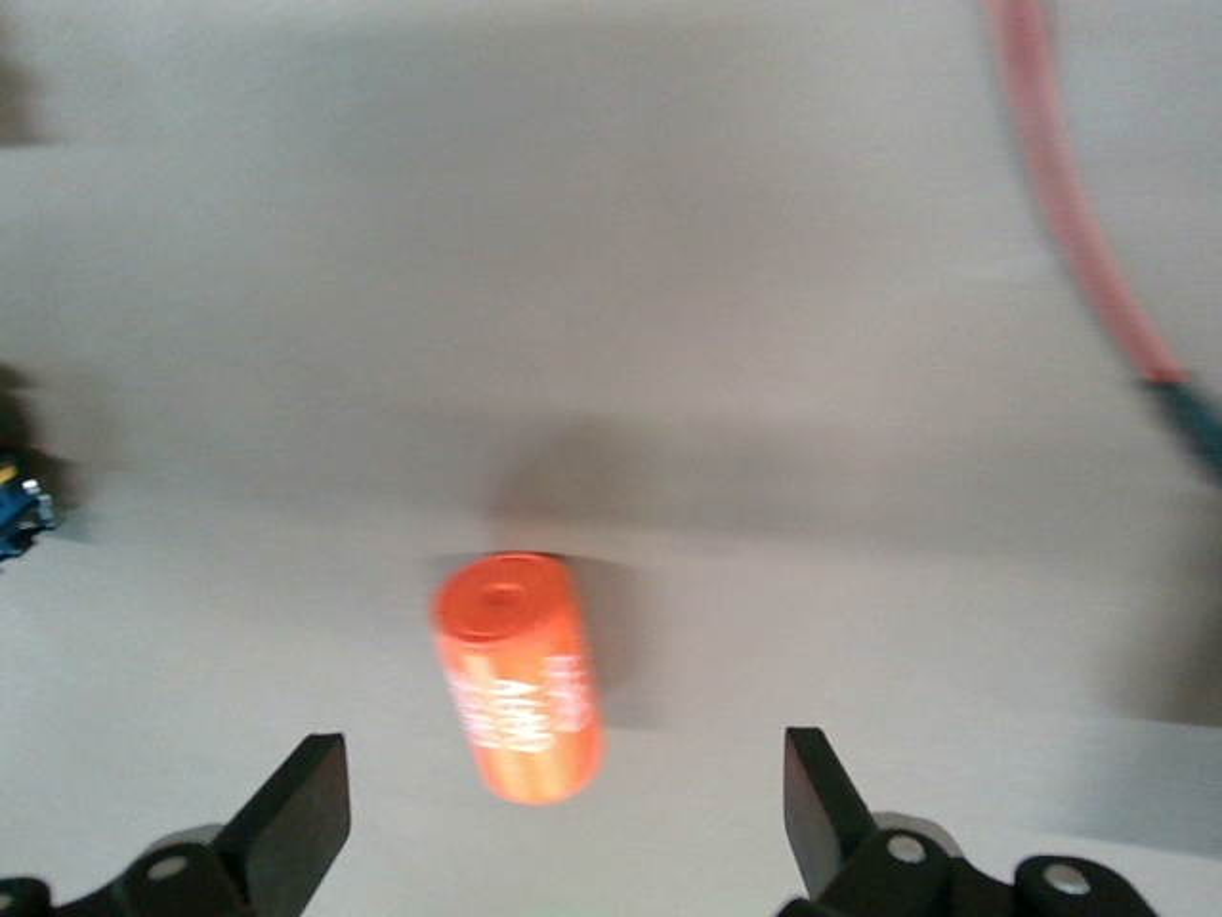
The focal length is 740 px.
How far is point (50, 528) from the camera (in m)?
0.296
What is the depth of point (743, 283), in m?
0.198
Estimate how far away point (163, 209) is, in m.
0.216
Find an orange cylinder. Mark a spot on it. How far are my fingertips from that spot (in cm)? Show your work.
Where the fingertips would meet: pixel (570, 746), depth ≈ 16.4 cm
Orange cylinder: pixel (516, 677), depth ≈ 23.8 cm
Ahead = object depth - fingertip depth = 23.8 - 16.4 = 7.4 cm
Right of the fingertips ≈ -2.2 cm
Down from the fingertips ≈ 0.6 cm
Total distance = √(ahead² + right² + down²) = √(7.4² + (-2.2)² + 0.6²) = 7.7 cm
